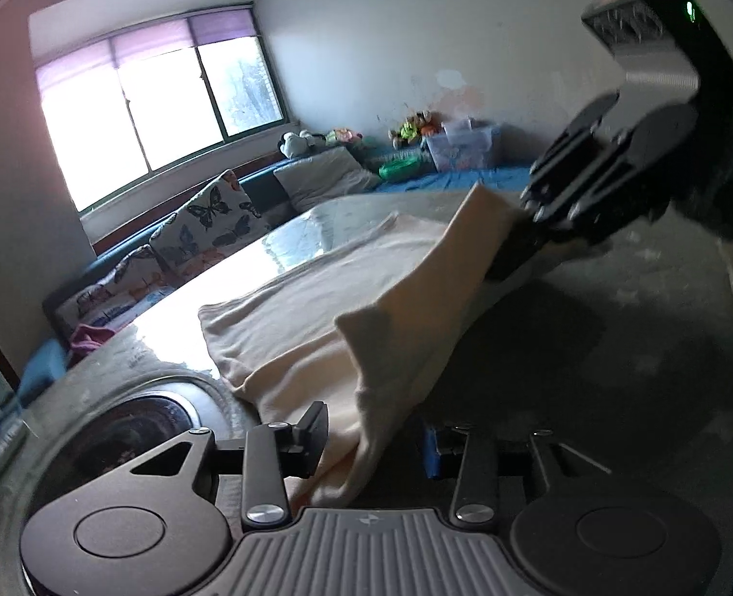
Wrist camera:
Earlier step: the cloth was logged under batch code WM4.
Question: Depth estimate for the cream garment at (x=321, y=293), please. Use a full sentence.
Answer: From where the picture was taken, the cream garment at (x=321, y=293) is about 348 mm away.

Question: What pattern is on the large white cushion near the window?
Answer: It has a pattern of dark butterflies.

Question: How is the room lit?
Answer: Bright window backlight, dim interior

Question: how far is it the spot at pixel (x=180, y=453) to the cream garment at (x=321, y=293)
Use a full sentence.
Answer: The spot at pixel (x=180, y=453) and the cream garment at (x=321, y=293) are 270 mm apart.

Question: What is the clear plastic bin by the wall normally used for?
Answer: Storage

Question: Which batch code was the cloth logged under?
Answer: The cloth was logged under batch code WM4.

